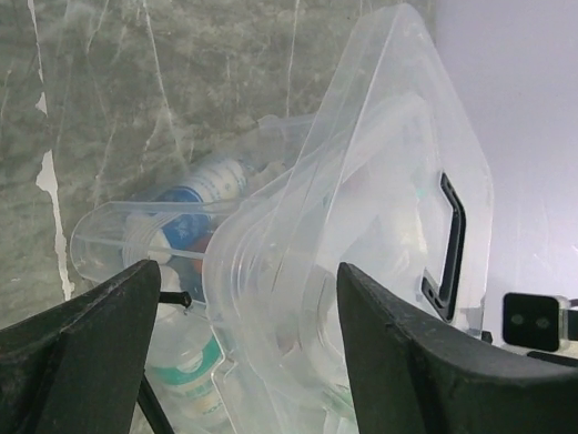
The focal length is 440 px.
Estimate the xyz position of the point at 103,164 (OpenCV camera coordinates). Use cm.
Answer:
(-10.6, -3.0, 24.2)

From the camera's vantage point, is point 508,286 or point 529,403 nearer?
point 529,403

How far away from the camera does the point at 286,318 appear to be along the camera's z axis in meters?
0.164

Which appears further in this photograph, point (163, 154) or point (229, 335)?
point (163, 154)

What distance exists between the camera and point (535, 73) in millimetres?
654

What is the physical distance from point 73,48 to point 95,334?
19.1 centimetres

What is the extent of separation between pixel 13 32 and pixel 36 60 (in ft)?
0.049

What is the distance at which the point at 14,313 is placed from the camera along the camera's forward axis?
207 millimetres

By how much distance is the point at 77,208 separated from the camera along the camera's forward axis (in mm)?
230

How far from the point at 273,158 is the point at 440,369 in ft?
1.010

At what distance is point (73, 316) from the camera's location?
0.090m

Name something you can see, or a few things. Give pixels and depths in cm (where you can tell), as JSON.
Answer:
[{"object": "teal label", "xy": [189, 364], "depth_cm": 24.1}, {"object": "blue label", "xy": [193, 188], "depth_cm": 26.4}, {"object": "black handle", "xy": [454, 250]}]

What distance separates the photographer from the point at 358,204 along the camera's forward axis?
0.211 m

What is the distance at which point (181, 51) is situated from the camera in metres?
0.282

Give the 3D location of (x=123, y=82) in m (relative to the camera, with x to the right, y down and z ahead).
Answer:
(-0.097, -0.079, 0.249)

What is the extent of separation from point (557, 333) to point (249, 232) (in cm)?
28.4

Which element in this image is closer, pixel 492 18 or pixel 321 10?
pixel 321 10

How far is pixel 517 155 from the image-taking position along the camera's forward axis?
68.2 centimetres
